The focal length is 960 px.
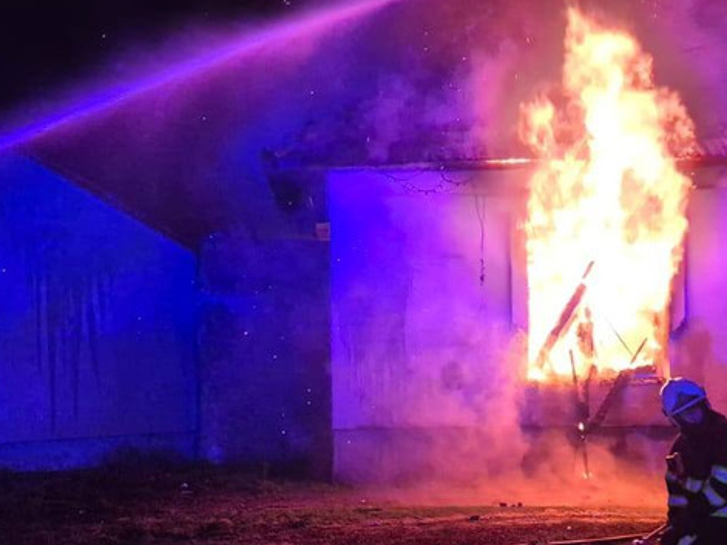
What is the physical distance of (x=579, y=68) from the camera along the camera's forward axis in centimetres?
1107

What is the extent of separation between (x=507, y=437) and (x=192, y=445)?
4.88 meters

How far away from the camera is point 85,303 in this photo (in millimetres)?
12878

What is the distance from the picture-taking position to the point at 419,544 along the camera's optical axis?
7480mm

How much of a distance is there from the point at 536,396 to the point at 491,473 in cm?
98

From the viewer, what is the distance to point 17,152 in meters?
12.6

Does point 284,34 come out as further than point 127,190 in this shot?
No

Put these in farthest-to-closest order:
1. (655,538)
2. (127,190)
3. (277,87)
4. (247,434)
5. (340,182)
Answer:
(127,190)
(277,87)
(247,434)
(340,182)
(655,538)

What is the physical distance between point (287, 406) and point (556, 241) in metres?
4.43

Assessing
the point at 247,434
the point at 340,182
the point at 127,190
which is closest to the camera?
the point at 340,182

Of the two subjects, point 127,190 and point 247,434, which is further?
point 127,190

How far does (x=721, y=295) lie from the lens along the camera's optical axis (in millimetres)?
10609

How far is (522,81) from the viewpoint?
11.1 m

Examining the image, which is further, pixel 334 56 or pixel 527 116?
pixel 334 56

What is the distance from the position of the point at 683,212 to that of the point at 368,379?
3.91 m

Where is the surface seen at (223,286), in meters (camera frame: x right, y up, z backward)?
(-1.91, -0.19, -12.96)

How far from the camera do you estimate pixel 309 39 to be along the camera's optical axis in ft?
53.6

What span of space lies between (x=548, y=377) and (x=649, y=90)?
3.43 metres

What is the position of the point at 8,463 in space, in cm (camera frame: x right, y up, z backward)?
(-450, -242, -1197)

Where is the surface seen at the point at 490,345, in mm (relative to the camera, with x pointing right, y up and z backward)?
(1379, -797, -10524)

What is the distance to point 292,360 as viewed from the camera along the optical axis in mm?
12984

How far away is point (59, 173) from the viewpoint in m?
13.0

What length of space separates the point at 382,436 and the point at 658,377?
3.07m
